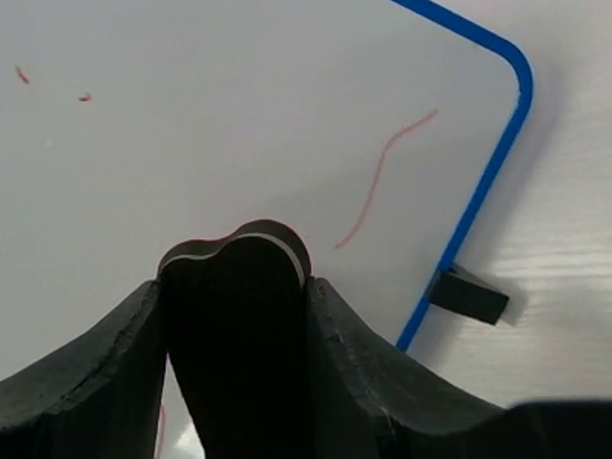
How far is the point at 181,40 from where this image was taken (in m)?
0.190

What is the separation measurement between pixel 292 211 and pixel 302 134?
27mm

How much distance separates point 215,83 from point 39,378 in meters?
0.131

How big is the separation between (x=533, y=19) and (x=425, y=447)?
0.241 m

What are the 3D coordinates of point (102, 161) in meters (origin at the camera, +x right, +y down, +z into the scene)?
(-0.068, -0.022, 0.196)

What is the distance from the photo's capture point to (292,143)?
0.207m

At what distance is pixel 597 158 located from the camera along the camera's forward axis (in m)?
0.226

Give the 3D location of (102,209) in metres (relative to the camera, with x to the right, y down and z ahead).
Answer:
(-0.069, -0.007, 0.201)

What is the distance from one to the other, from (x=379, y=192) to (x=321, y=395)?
0.122 metres

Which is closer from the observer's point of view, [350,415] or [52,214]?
[350,415]

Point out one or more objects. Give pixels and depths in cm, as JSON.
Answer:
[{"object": "black eraser", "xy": [240, 373], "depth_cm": 14.3}]

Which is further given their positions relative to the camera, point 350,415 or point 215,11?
point 215,11

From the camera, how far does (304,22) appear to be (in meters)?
0.196

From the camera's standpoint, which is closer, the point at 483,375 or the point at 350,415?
the point at 350,415

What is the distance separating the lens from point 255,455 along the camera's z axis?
5.82 inches

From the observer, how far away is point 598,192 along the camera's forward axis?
0.735 ft

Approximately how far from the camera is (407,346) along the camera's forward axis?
246mm

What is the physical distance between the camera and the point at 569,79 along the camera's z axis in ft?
0.772
